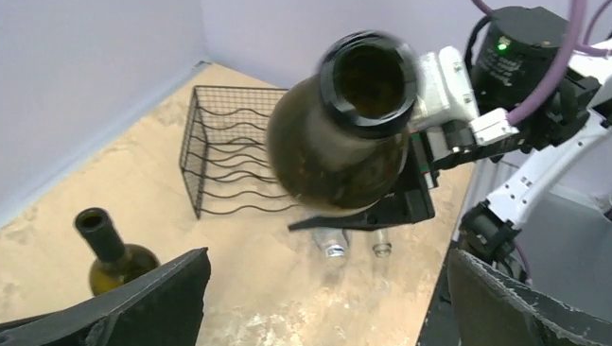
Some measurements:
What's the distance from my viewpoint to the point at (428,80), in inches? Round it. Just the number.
9
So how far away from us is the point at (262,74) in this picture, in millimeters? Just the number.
1070
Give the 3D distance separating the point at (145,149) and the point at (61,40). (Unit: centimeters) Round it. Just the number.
24
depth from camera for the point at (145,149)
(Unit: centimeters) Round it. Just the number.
87
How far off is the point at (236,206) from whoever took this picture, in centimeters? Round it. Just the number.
78
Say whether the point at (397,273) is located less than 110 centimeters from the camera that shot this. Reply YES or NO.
YES.
